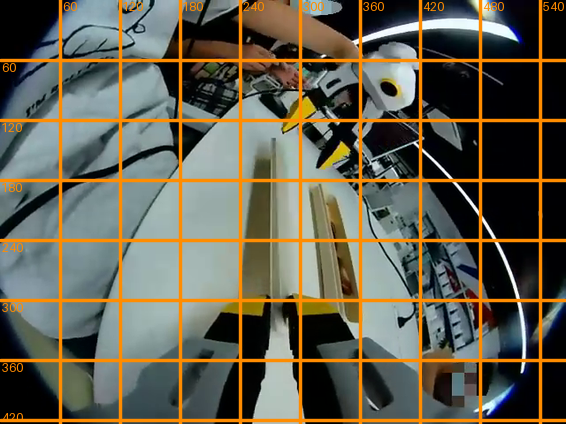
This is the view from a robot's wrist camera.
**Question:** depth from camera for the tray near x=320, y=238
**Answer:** 250 millimetres or so.

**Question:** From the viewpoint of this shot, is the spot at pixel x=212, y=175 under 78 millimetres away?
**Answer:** no

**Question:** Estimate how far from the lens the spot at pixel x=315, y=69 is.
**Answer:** About 3117 millimetres from the camera.

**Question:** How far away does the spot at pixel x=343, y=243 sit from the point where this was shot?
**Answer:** The camera is 269 millimetres from the spot at pixel x=343, y=243.

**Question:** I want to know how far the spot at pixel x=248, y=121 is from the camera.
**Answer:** Depth: 295 millimetres.

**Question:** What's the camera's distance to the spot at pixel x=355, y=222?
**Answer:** About 479 millimetres from the camera.

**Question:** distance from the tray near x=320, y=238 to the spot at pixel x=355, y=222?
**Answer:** Just about 273 millimetres.

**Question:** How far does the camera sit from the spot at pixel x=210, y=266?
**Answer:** It's 118 millimetres away.

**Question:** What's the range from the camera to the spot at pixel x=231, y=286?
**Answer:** Roughly 121 millimetres.

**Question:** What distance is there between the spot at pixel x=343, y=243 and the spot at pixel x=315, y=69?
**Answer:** ~4281 millimetres

